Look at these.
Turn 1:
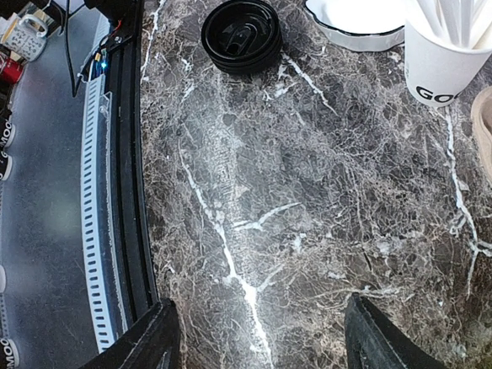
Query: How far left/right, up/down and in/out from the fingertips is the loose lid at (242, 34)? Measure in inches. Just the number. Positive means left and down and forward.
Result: [1.0, -3.7, 11.2]
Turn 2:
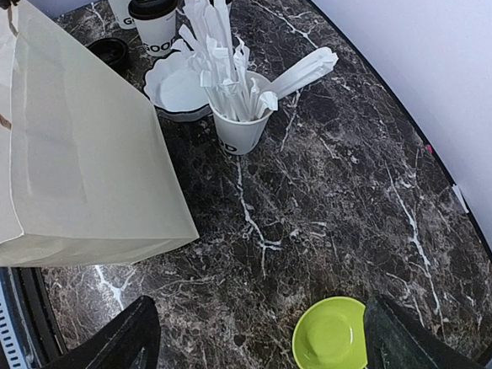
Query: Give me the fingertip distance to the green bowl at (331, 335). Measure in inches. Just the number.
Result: 12.3
